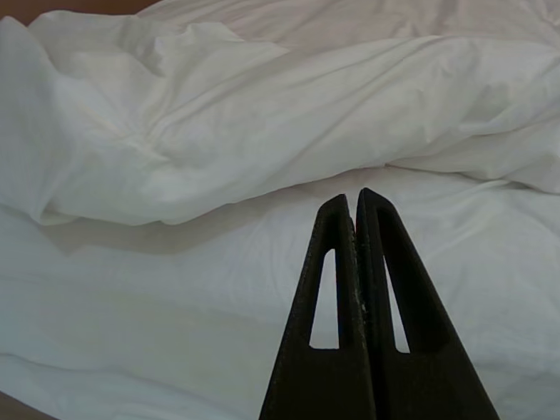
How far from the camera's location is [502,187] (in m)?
0.62

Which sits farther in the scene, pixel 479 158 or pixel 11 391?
pixel 11 391

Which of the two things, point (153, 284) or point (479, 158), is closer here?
point (153, 284)

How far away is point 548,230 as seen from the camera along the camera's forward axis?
54.5 cm

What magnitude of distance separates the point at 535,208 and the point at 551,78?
17.0 cm

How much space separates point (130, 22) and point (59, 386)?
49.5 cm

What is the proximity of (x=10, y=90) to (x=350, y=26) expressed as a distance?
79.4 centimetres

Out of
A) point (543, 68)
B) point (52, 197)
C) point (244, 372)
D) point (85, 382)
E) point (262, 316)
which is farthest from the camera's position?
point (85, 382)

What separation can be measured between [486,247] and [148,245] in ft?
1.26

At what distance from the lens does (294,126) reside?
1.562 ft

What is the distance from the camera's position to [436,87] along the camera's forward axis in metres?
0.55

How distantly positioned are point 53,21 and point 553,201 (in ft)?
2.35

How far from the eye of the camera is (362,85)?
51.9 centimetres

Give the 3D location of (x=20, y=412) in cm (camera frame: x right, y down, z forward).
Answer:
(-52.7, 41.3, 96.6)

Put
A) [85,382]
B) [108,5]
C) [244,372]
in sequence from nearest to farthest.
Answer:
[244,372] < [85,382] < [108,5]

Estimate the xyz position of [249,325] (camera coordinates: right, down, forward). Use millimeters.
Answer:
(-32, 124, 500)

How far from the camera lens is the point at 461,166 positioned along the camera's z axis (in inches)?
23.96

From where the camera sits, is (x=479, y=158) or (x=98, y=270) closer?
(x=98, y=270)

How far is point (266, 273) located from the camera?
504 mm

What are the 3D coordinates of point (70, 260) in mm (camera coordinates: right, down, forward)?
(-239, 59, 552)

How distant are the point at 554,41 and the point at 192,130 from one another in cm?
98.2

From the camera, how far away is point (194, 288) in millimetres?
512

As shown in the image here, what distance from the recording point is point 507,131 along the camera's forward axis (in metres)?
0.58
